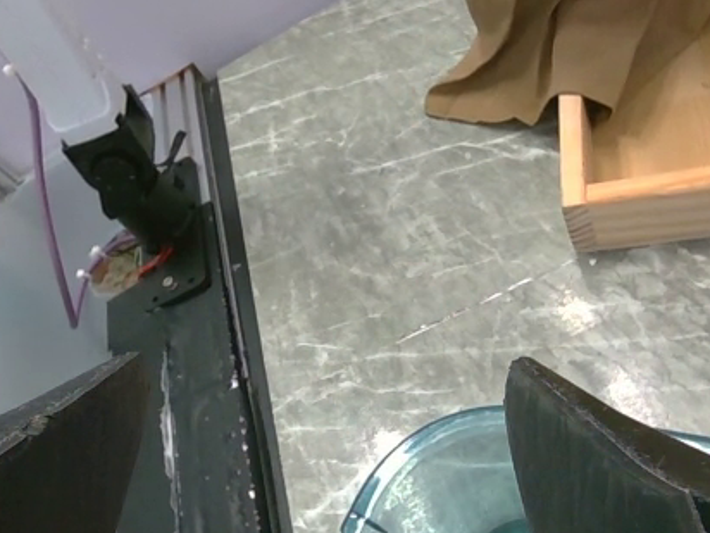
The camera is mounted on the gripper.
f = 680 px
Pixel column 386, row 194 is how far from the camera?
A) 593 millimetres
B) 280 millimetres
A) 593 millimetres
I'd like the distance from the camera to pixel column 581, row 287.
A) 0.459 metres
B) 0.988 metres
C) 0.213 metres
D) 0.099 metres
A) 0.459 metres
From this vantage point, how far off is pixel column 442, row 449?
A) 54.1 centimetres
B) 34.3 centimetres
B) 34.3 centimetres
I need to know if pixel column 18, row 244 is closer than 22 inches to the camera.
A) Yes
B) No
B) No
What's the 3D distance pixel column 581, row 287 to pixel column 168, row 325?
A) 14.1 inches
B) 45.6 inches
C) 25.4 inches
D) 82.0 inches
A) 14.1 inches
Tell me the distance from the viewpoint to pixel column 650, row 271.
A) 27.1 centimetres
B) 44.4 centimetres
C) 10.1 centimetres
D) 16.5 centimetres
B) 44.4 centimetres
